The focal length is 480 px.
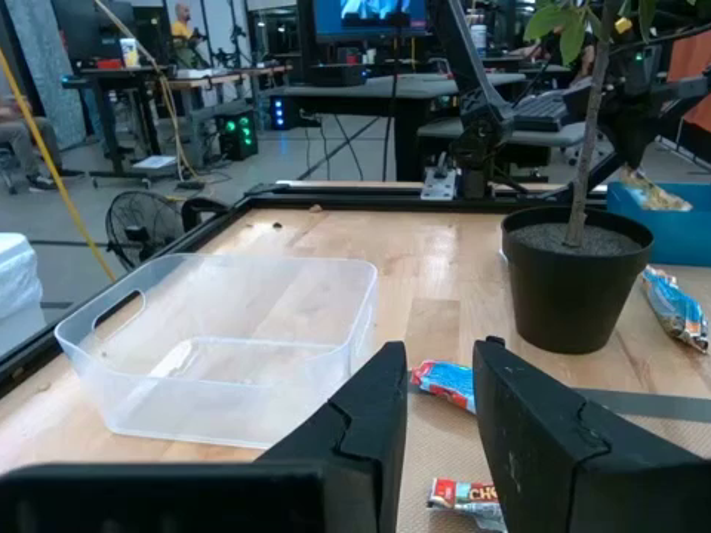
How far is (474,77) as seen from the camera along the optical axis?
0.686 m

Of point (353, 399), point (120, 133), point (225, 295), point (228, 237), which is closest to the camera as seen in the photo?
point (353, 399)

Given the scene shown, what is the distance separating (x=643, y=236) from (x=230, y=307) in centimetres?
38.5

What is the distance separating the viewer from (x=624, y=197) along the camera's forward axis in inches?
23.23

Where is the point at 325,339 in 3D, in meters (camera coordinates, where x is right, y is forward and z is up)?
(-0.027, 0.448, -0.068)

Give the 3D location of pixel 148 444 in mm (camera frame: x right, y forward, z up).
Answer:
(-142, 339, -123)

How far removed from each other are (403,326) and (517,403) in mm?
383

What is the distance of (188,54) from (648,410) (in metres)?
3.853

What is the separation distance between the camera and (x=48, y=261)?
8.284ft

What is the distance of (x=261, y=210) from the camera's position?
804mm

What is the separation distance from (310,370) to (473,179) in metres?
0.525

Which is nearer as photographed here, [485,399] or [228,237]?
[485,399]

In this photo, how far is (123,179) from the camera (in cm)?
371.8

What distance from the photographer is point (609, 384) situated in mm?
362

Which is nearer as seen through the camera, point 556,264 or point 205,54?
point 556,264

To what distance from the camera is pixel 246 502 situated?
37 millimetres

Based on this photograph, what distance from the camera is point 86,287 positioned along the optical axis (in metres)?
2.233

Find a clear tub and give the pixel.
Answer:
[228, 345]
